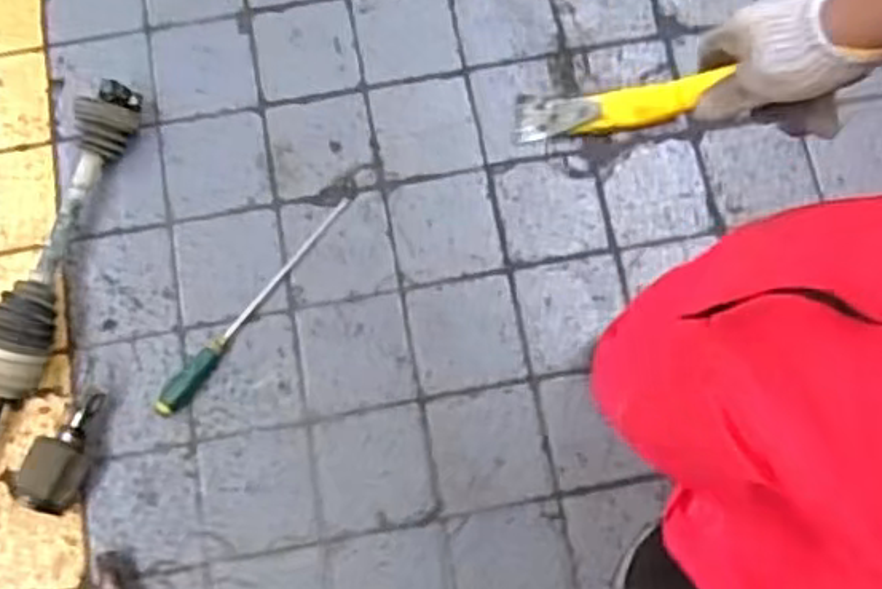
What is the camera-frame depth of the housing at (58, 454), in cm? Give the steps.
Opposite edges: (101, 392), (33, 510)
Actual span across the view ≈ 17.8 cm
Span in the image = √((101 − 33)² + (510 − 392)²) = 136 px
Focal length ≈ 950 px
Distance from the camera = focal length × actual span / span in the image = 950 × 17.8 / 136 = 124.3 cm
